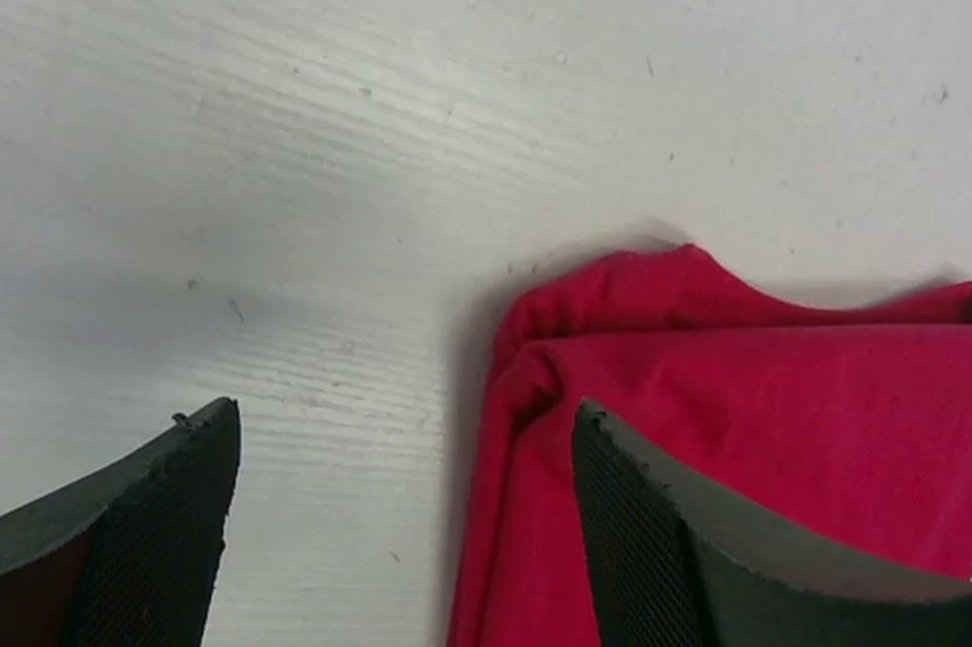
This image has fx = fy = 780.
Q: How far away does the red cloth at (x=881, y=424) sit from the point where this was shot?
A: 0.258 m
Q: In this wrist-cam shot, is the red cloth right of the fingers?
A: yes
